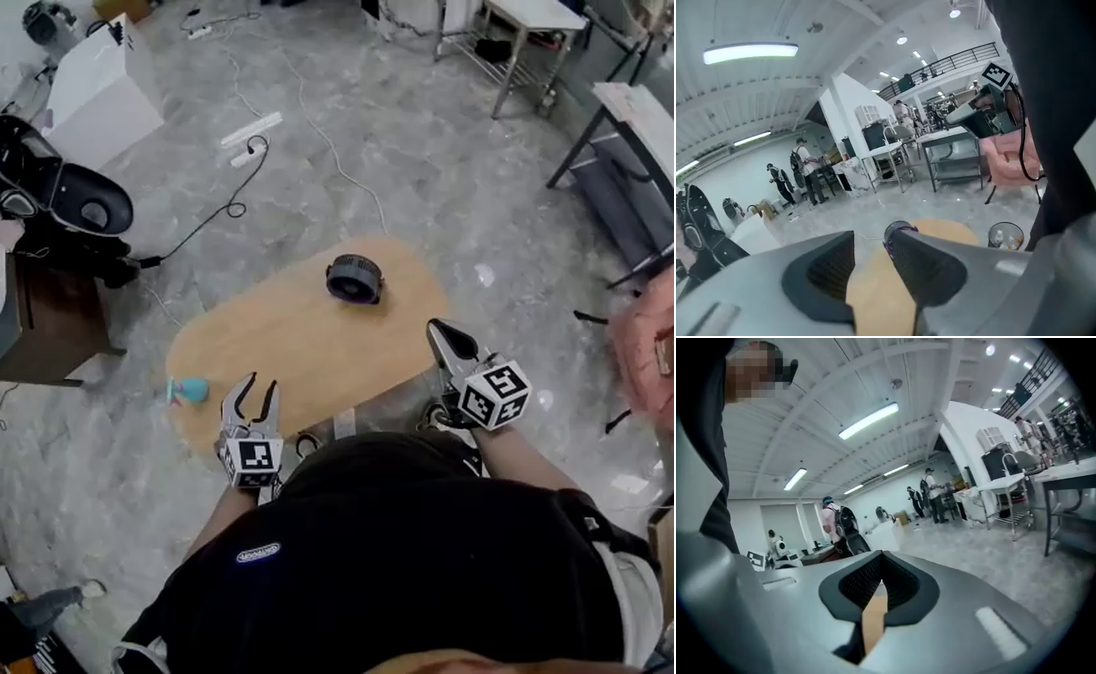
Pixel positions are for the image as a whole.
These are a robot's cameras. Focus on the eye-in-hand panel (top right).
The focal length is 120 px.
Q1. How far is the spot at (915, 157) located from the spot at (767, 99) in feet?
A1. 12.4

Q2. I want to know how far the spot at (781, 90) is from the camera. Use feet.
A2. 6.3

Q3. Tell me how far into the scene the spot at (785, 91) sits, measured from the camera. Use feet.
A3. 6.8

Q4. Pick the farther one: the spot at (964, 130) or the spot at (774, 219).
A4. spot at (774, 219)

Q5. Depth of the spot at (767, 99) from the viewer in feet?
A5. 6.2

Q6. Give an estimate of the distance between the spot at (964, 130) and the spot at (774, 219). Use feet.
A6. 16.5

